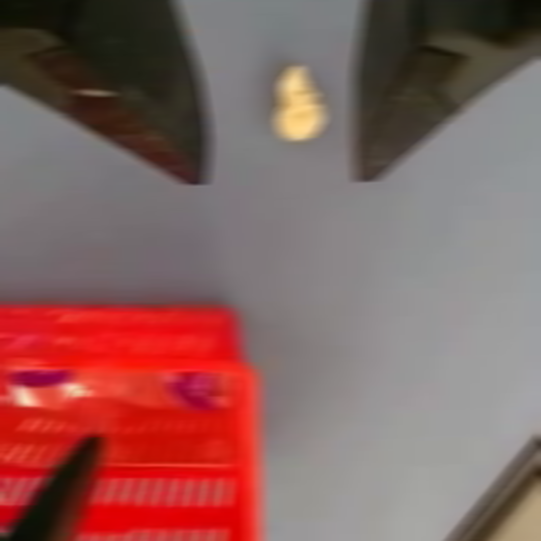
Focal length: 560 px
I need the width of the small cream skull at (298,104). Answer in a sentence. The real width of the small cream skull at (298,104) is roughly 0.015 m.
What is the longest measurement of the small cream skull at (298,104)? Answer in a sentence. In real life, the small cream skull at (298,104) is about 0.025 m long.
